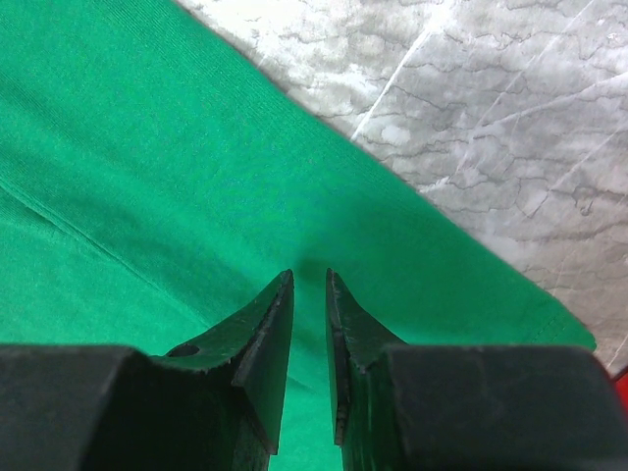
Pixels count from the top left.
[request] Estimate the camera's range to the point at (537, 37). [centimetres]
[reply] Somewhere near 12.3 cm.
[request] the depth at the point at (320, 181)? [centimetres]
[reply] Estimated at 14.4 cm.
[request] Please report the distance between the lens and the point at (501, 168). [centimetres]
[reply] About 14.3 cm.
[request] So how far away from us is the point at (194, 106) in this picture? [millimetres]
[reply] Roughly 134 mm from the viewpoint.
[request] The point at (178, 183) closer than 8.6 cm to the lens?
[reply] No
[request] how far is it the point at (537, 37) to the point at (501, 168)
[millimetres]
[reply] 44 mm or so.
